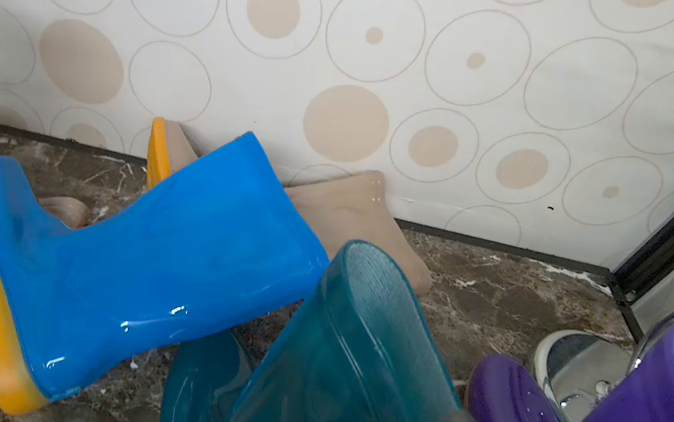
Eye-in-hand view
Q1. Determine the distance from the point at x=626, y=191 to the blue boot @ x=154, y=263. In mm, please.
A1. 566 millimetres.

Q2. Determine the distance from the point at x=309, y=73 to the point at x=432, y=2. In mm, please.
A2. 145 millimetres.

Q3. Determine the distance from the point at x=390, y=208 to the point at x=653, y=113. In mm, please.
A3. 300 millimetres.

